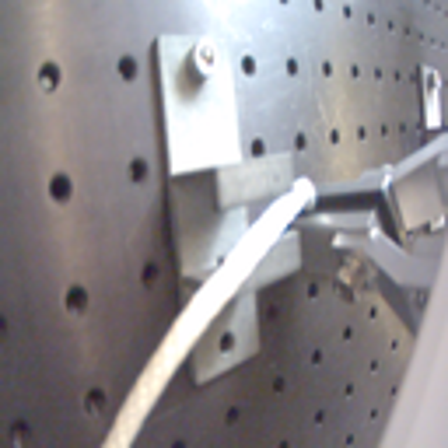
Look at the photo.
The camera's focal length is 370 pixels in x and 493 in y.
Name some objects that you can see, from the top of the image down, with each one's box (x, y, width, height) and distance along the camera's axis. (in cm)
silver metal bracket: [158, 35, 143, 350]; 9.4 cm
metal screw: [189, 38, 28, 46]; 11.5 cm
silver metal bracket: [420, 66, 21, 64]; 22.6 cm

